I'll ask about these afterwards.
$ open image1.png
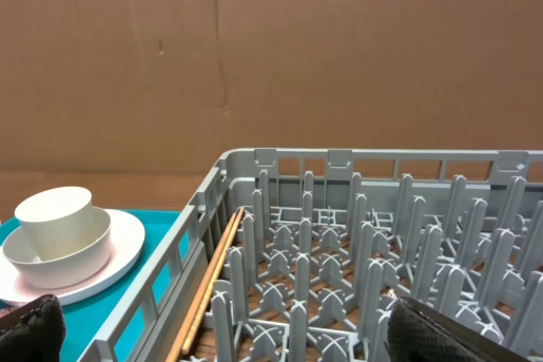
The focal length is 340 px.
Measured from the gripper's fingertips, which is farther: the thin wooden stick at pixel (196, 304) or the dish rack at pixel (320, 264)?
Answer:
dish rack
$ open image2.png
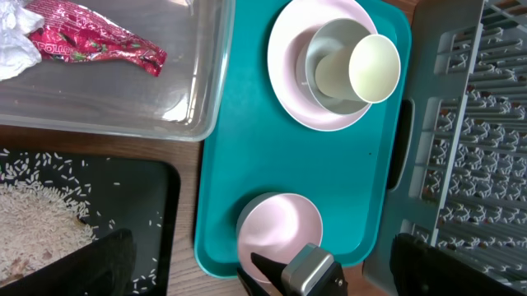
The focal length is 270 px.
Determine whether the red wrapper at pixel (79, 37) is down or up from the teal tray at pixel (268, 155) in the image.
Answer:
up
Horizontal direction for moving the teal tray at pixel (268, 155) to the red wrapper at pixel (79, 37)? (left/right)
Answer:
left
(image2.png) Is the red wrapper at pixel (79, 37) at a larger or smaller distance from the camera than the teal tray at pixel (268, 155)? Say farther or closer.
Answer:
closer
